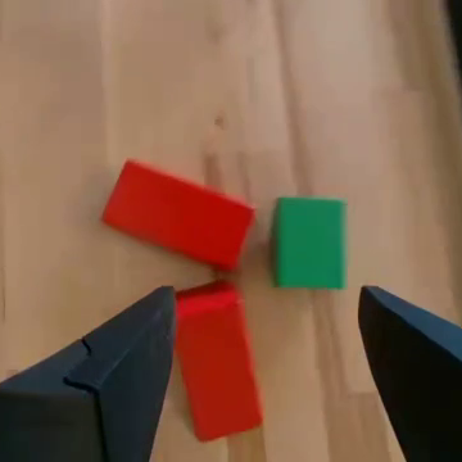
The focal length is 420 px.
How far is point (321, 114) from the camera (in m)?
0.21
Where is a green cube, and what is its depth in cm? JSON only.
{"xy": [311, 241], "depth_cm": 17.5}
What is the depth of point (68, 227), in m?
0.18
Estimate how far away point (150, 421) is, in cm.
8.5
